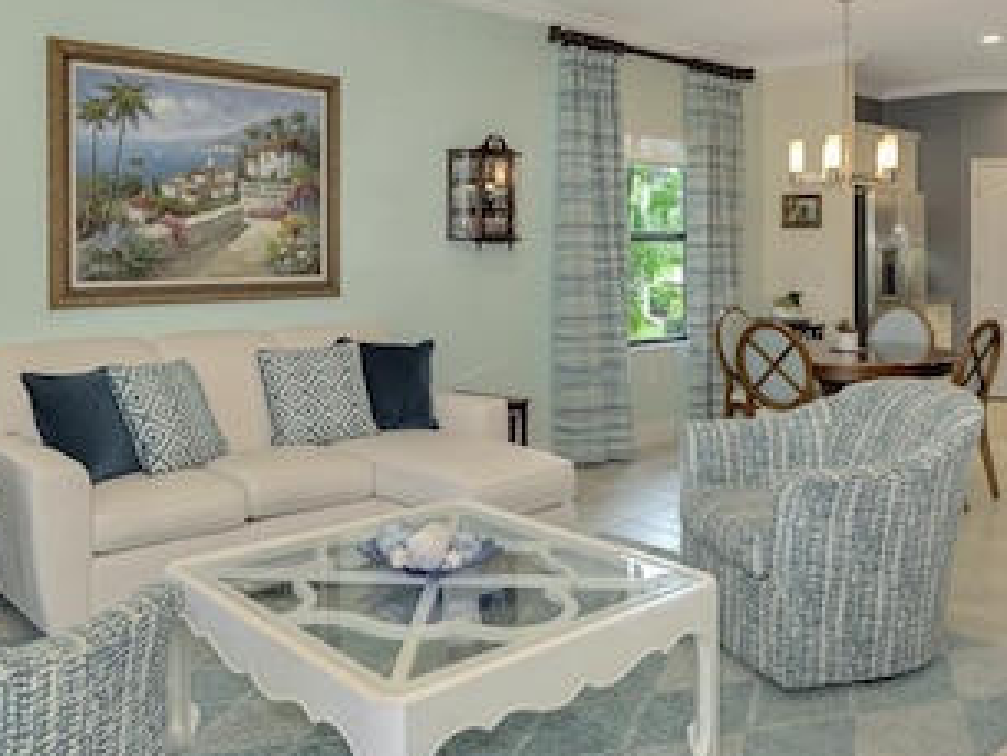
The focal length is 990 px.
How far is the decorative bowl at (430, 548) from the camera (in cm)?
269.4
